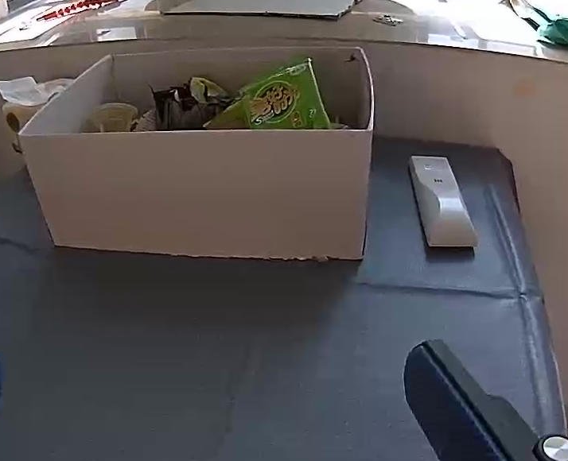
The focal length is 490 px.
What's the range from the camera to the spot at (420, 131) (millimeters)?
577 millimetres
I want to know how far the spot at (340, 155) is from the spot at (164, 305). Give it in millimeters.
176 millimetres
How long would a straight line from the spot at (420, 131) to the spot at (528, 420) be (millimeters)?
383 millimetres
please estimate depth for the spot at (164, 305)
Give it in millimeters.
371 millimetres
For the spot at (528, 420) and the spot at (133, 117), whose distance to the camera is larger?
the spot at (133, 117)
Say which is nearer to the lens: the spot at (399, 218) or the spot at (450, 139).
the spot at (399, 218)
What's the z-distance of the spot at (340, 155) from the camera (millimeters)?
349 millimetres
